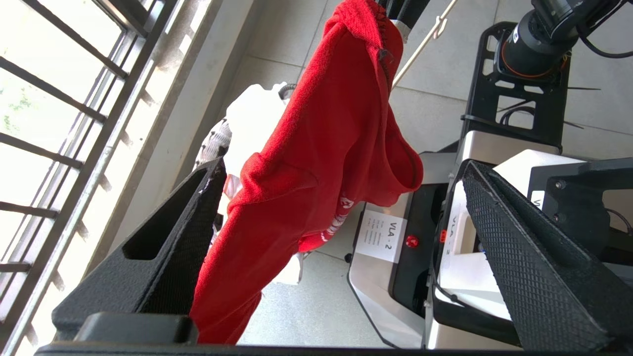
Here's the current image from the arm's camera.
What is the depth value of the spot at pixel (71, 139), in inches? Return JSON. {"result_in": 32.1}
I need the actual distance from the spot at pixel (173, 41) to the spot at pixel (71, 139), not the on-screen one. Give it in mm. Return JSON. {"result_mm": 382}
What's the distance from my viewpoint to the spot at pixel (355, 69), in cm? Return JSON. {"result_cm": 16.1}
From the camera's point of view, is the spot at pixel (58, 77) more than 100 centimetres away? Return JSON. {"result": false}
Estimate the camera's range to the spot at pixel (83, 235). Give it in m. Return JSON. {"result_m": 0.806}
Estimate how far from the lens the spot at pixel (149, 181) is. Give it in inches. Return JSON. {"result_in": 36.1}
